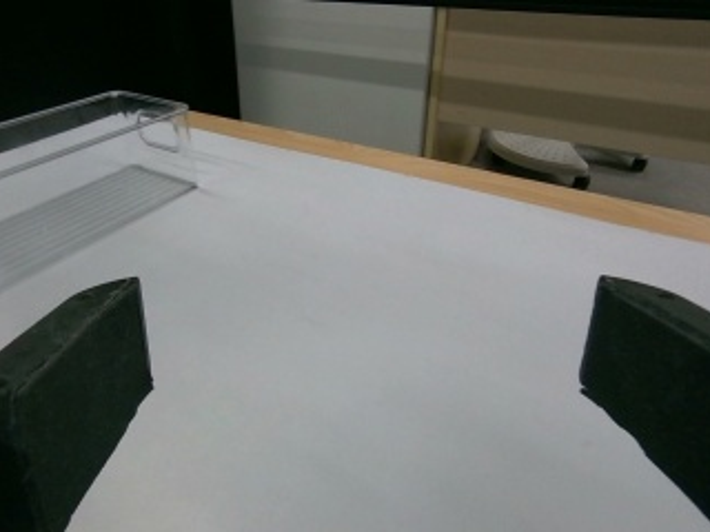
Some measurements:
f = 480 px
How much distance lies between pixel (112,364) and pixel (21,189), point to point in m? 0.358 m.
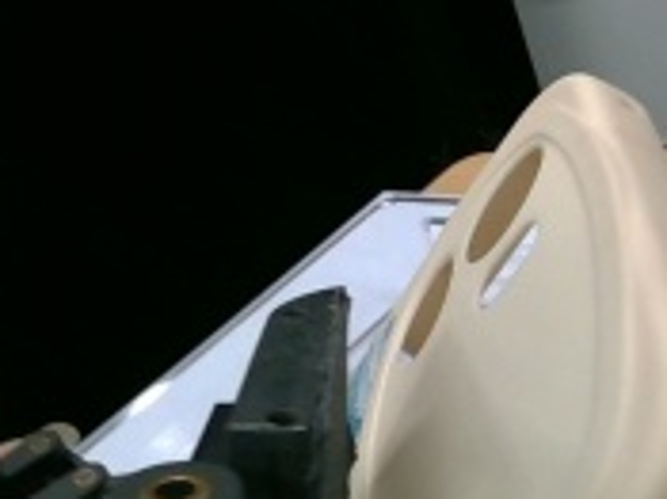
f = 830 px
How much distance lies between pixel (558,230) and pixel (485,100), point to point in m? 1.619 m.
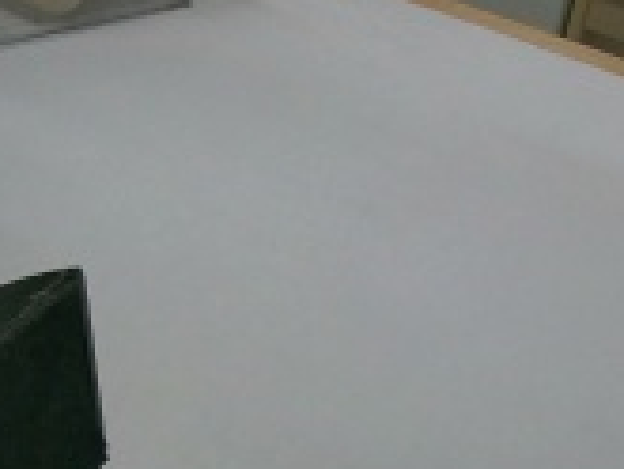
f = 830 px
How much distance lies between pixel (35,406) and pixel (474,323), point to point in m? 0.179 m.
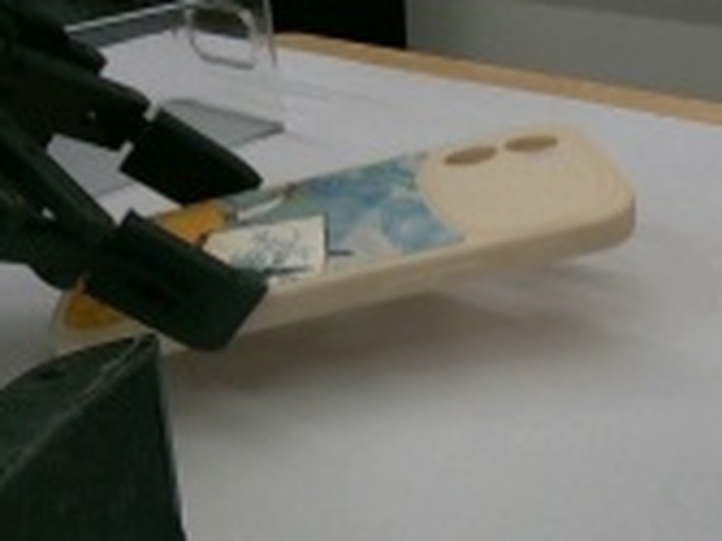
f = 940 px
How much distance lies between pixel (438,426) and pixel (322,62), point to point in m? 0.407 m.
